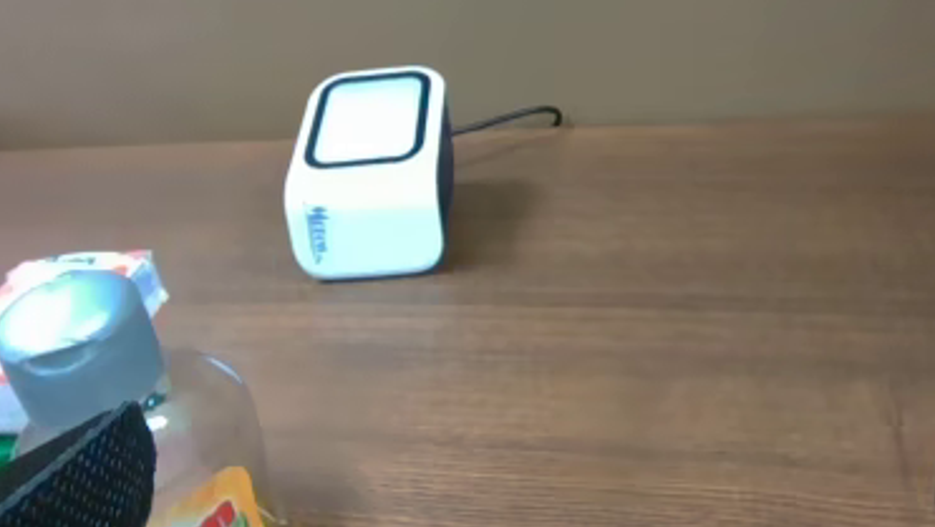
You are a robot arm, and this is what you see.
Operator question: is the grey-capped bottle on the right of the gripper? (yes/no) No.
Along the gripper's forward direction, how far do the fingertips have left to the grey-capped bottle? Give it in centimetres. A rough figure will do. Approximately 7 cm.
